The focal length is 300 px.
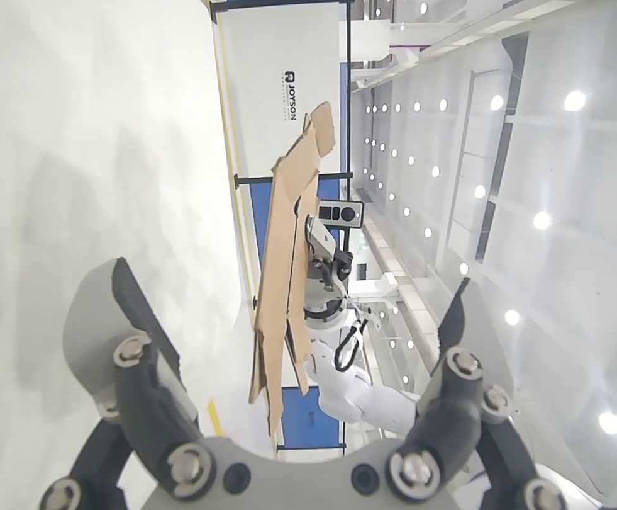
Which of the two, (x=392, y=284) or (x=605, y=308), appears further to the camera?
(x=392, y=284)

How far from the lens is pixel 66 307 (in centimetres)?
19.5

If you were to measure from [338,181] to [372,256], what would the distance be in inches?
172.80

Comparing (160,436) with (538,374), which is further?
(538,374)

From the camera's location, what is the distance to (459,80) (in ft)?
16.819

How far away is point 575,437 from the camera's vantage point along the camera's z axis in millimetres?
3503

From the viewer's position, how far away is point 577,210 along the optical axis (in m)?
3.444

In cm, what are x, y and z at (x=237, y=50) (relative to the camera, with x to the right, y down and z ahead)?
(-61.3, -176.9, 260.0)

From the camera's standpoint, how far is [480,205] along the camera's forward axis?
5087 millimetres

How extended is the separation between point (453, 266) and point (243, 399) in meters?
4.649

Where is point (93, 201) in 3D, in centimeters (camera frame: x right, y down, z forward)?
(-16.5, -4.2, 22.6)

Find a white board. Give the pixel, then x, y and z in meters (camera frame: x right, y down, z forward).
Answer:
(272, 41), at (-0.308, -1.807, 2.552)

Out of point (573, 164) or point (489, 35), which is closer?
point (573, 164)

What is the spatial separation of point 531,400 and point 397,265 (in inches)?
142.45

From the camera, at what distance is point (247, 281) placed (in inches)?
139.85

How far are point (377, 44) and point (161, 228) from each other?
18.239ft

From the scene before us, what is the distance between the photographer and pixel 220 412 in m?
2.312

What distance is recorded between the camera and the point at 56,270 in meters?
0.188
